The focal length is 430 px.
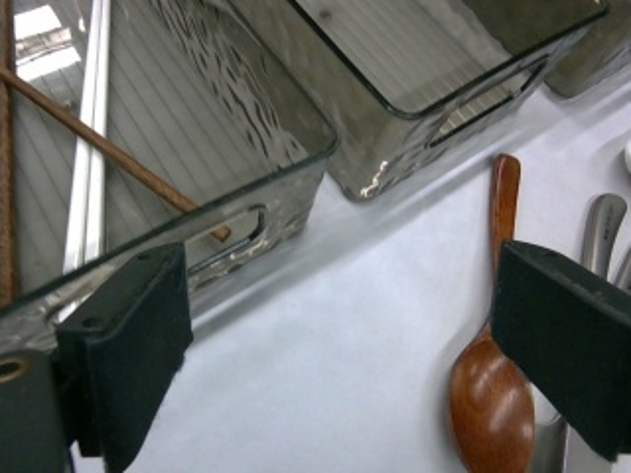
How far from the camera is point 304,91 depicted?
0.172 m

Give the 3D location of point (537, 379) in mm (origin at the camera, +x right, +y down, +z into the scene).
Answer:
(45, 29, 87)

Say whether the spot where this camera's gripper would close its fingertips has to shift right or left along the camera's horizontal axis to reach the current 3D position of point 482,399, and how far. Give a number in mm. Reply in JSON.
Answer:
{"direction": "right", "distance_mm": 66}

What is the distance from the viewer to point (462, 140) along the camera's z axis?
0.261m

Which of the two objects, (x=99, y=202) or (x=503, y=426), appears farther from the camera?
(x=99, y=202)

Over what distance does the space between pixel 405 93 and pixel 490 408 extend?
0.628 feet

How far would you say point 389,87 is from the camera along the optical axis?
27.7cm

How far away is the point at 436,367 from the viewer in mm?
210

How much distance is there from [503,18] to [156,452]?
32.8 centimetres

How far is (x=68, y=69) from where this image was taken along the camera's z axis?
0.798 ft

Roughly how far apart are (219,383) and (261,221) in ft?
0.248

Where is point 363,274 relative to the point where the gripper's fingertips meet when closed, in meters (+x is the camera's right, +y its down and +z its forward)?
(0.018, 0.012, 0.110)

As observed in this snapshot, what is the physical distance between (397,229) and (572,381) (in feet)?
0.533

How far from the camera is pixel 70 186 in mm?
214

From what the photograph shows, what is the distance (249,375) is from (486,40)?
0.277 m

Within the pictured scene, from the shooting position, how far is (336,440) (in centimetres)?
18.9

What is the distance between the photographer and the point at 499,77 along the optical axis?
19.8cm

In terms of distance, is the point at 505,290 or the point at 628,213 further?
the point at 628,213

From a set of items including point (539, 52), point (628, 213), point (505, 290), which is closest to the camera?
point (505, 290)

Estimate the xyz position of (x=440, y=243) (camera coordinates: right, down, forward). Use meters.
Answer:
(0.069, 0.004, 0.239)

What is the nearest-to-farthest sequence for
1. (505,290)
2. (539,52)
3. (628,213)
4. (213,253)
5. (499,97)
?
(505,290) → (213,253) → (539,52) → (499,97) → (628,213)

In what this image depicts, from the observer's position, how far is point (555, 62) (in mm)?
240

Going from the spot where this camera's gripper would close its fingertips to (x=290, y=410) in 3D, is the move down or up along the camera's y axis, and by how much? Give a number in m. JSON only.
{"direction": "down", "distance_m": 0.070}

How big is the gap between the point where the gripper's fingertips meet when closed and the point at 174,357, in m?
0.048

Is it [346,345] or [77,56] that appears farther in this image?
[77,56]

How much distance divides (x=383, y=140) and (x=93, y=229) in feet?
0.461

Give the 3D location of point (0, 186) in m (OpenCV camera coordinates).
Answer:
(-0.152, -0.024, 0.203)
